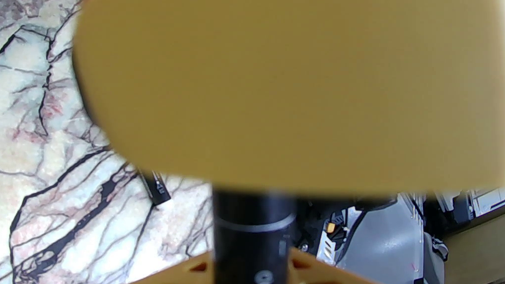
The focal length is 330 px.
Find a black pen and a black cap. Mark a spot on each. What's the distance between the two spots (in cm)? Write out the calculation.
Black pen: at (252, 275), depth ≈ 5.0 cm
Black cap: at (255, 207), depth ≈ 4.9 cm
Gap across the image ≈ 1.3 cm
Depth gap = 5.0 - 4.9 = 0.1 cm
Distance = √(gap across the image² + depth gap²) = √(1.3² + 0.1²) = 1.3 cm
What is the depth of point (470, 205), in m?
2.69
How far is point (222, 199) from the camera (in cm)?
5.0
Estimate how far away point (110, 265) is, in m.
0.21
